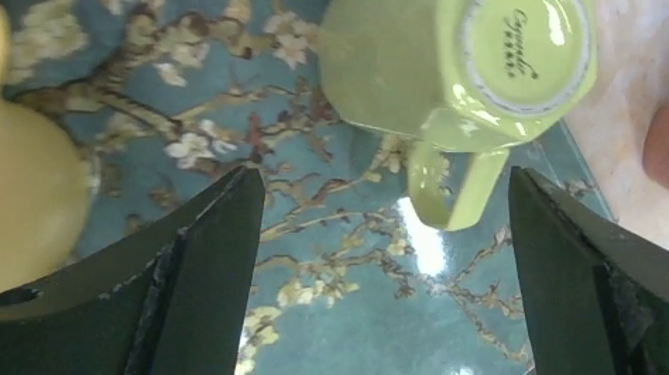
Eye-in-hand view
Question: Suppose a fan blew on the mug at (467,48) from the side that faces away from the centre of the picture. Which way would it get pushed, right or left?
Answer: Left

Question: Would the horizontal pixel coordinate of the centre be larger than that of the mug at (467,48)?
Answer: No

